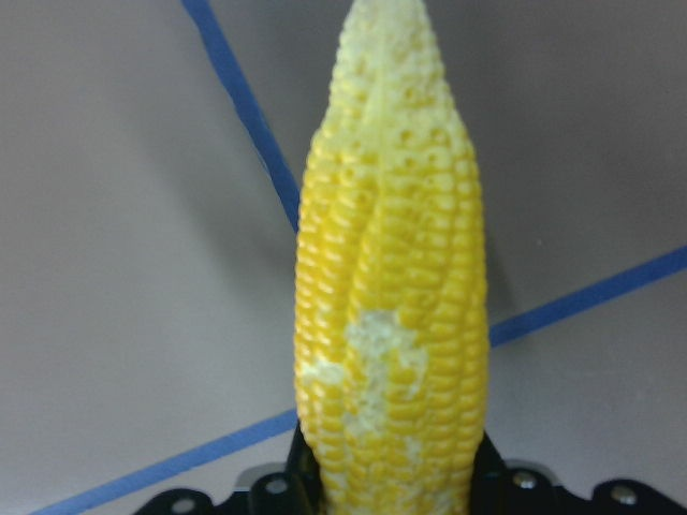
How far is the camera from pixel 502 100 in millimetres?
195

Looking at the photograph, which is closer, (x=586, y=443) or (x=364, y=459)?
(x=364, y=459)

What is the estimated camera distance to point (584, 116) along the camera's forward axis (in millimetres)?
196

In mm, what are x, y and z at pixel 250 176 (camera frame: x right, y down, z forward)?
(-39, -34, 205)

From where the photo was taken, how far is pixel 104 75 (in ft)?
0.648

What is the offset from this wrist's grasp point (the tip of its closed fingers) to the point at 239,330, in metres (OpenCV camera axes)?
(-0.060, -0.026, 0.061)

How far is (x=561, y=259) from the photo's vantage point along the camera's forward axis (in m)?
0.209

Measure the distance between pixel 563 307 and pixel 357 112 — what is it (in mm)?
152

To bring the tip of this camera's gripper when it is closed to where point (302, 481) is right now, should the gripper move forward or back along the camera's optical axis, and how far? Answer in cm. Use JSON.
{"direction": "back", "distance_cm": 4.6}

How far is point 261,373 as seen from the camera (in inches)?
8.88

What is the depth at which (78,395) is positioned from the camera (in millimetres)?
231

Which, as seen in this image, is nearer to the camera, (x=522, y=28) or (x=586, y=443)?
(x=522, y=28)

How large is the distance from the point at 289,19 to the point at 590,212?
143mm

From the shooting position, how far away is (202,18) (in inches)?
7.55

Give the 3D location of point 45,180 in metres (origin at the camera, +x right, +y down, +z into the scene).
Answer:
(-0.126, -0.033, 0.208)

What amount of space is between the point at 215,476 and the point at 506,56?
22.6 cm

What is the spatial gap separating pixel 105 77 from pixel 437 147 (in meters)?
0.157

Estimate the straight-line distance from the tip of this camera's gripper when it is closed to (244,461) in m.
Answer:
0.105

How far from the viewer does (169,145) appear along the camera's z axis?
0.667 ft

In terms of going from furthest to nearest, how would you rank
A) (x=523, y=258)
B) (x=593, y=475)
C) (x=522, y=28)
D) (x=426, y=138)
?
(x=593, y=475) → (x=523, y=258) → (x=522, y=28) → (x=426, y=138)

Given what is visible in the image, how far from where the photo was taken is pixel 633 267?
20.9 cm

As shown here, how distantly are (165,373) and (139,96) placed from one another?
12.1cm

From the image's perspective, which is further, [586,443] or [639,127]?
[586,443]

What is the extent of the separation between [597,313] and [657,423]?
0.062 meters

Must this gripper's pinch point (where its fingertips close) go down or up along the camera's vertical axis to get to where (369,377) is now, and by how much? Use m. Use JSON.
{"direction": "up", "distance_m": 0.032}

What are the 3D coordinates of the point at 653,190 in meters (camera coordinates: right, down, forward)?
(0.125, -0.028, 0.202)

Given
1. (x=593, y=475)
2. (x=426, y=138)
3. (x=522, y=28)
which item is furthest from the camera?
(x=593, y=475)
